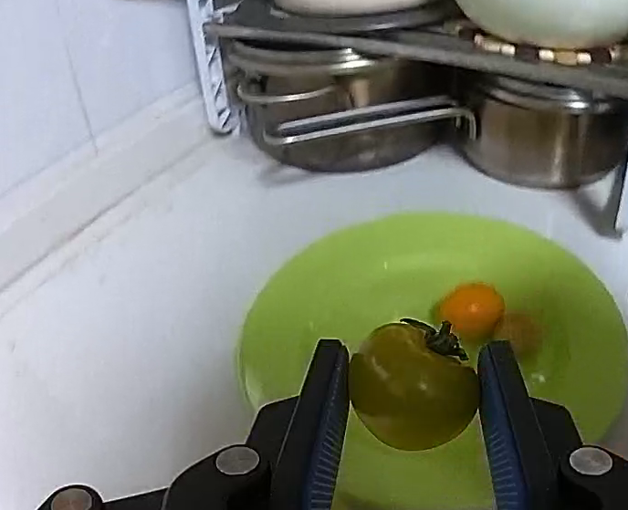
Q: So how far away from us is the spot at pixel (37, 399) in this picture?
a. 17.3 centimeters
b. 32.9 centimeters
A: b
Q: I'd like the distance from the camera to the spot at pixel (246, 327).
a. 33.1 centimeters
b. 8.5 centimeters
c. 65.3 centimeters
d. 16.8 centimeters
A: a
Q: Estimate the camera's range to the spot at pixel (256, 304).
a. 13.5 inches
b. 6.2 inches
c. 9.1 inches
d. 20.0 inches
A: a
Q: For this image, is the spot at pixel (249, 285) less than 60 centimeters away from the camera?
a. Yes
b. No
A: a
